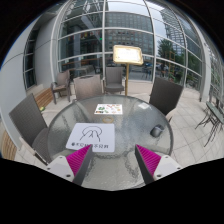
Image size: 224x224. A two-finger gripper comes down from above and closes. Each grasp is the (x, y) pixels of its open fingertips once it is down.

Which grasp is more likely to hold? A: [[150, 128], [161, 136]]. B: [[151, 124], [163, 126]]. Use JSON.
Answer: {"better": "A", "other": "misses"}

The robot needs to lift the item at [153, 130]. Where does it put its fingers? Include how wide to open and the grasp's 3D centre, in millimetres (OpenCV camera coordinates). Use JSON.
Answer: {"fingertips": [[150, 129], [163, 132]], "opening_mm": 89, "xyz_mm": [279, 120, 482]}

